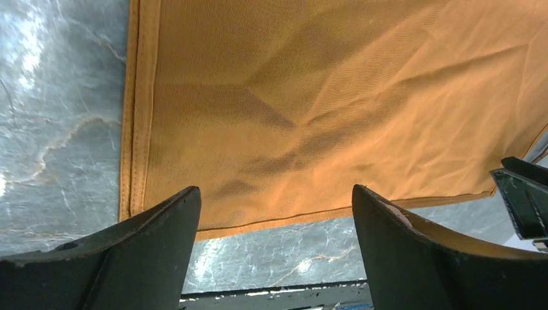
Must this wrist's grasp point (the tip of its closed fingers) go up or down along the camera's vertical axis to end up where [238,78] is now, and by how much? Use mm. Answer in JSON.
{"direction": "up", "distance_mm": 60}

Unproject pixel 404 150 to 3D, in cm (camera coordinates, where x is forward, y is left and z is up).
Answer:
(25.6, -11.6, 0.5)

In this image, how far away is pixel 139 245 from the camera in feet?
0.273

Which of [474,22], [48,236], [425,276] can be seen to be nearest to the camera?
[425,276]

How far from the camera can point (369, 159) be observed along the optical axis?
24.1 cm

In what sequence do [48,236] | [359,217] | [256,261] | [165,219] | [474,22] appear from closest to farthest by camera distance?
1. [165,219]
2. [359,217]
3. [48,236]
4. [474,22]
5. [256,261]

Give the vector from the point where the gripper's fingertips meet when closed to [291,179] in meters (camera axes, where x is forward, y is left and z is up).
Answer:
(0.064, -0.012, 0.000)

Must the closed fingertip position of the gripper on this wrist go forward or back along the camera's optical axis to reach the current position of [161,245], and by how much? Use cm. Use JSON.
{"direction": "back", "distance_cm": 5.1}

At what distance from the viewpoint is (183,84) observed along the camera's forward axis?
0.457 feet

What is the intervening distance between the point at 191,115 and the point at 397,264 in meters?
0.119

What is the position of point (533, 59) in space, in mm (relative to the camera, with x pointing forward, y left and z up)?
(261, -241, 92)

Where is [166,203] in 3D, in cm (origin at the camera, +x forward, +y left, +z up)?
(11.4, 4.6, -2.0)

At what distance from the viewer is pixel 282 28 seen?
144mm

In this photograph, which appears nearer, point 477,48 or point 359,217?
point 359,217

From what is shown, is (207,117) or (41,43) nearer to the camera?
(41,43)

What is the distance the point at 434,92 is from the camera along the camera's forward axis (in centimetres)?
22.8

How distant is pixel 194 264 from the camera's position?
0.730ft

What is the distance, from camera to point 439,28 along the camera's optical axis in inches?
7.48

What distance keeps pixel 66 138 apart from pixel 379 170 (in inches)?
9.15

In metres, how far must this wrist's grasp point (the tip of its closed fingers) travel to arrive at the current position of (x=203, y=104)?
0.060

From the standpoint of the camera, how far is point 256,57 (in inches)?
5.81

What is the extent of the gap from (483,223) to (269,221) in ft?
1.556

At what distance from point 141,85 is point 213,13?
48 mm

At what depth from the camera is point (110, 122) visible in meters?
0.135

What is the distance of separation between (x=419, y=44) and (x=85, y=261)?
0.215m

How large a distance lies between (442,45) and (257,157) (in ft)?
0.512

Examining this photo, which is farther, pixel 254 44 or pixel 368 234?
pixel 254 44
